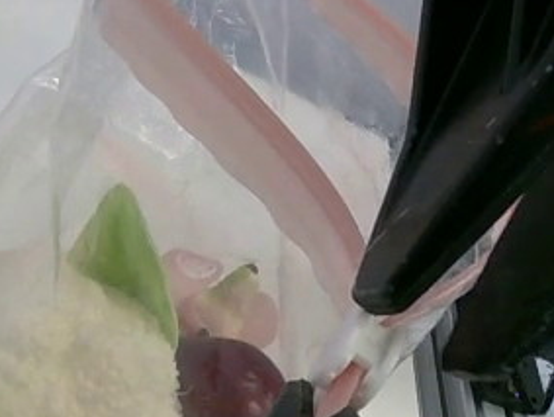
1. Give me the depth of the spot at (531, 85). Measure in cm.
Its depth is about 9.3 centimetres.
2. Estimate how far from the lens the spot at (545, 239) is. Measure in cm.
Around 10.9 centimetres.
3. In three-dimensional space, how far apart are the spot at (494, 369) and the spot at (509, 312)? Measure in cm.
1.0 centimetres
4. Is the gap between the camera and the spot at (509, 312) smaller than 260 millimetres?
yep
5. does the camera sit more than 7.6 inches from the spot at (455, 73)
nope
